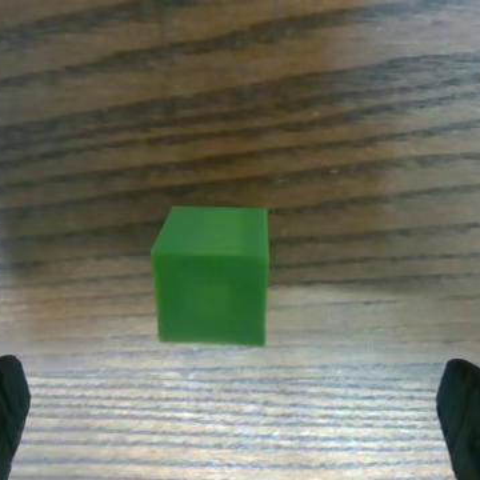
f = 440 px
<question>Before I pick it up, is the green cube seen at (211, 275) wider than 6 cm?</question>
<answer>No</answer>
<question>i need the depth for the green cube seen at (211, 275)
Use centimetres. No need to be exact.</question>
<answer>Maybe 10 cm.</answer>
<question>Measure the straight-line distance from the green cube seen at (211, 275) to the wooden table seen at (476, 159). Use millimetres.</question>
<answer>Just about 72 mm.</answer>
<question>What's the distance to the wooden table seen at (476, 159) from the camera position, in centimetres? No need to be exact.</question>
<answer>11 cm, roughly.</answer>
